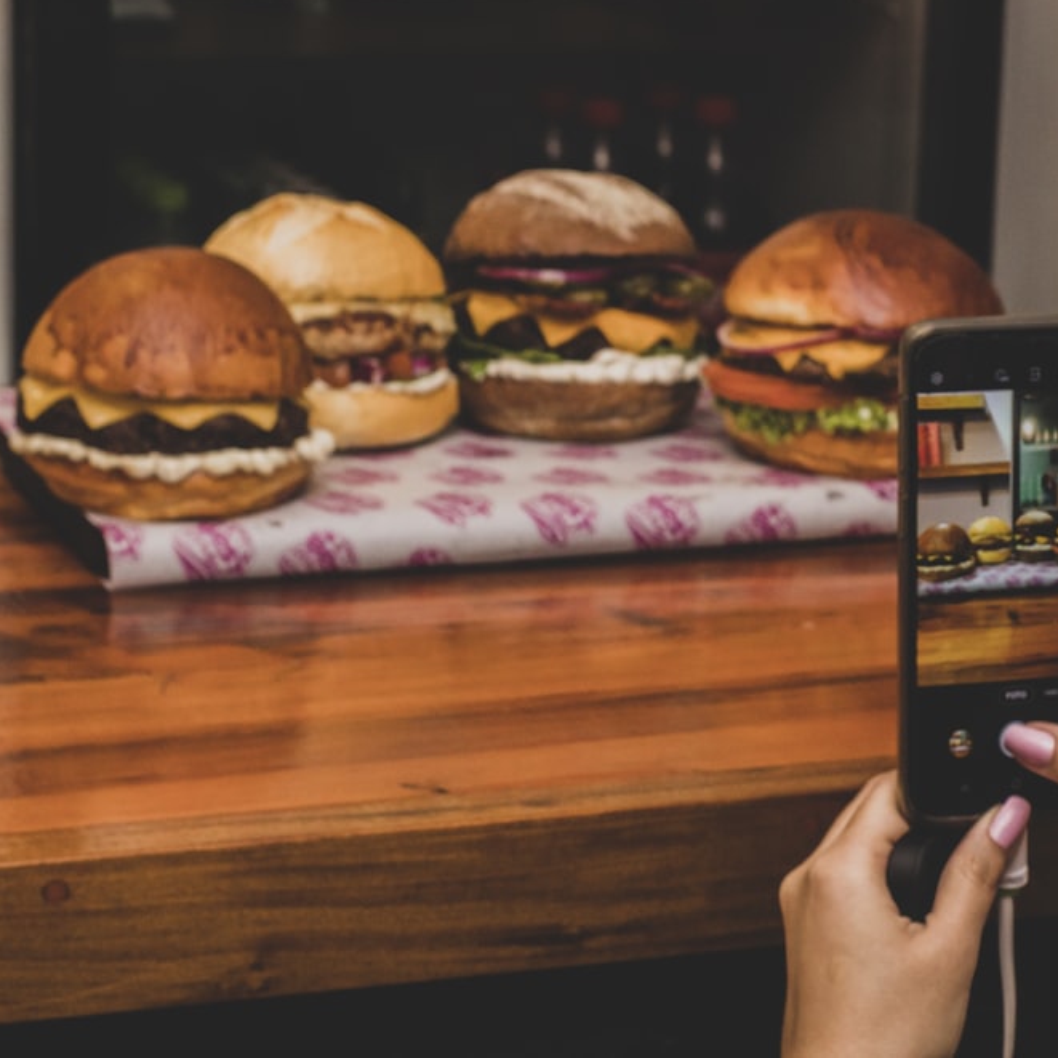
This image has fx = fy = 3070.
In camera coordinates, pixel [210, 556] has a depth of 120 centimeters.
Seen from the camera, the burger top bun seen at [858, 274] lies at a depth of 133 centimeters.
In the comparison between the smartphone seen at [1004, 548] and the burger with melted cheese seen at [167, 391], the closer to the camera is the smartphone.
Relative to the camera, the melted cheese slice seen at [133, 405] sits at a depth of 122 centimeters.
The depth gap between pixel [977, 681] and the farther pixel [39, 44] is 78 centimeters.
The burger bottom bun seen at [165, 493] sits 121 centimeters from the camera.
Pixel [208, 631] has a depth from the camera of 114 centimeters.
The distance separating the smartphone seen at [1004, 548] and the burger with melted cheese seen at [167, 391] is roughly 42 centimeters.
